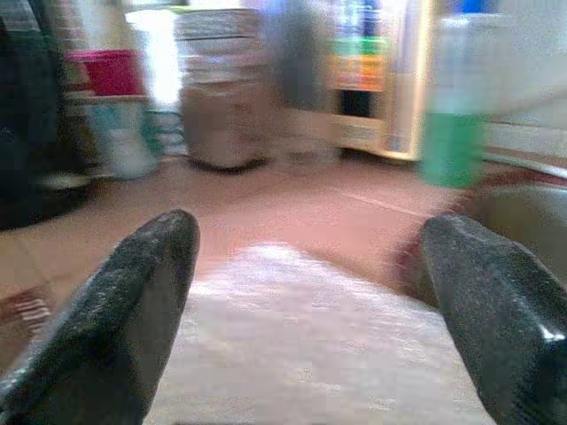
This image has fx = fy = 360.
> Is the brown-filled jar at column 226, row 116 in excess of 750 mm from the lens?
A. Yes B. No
B
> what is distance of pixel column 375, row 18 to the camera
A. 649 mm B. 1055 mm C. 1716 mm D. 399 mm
D
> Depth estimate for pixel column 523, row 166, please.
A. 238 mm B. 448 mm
B
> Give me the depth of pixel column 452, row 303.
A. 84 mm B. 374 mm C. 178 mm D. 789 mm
A
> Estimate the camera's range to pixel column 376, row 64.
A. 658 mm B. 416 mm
B
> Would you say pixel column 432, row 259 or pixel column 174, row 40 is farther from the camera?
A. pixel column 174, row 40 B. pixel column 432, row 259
A
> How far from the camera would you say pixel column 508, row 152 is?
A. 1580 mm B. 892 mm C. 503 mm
C
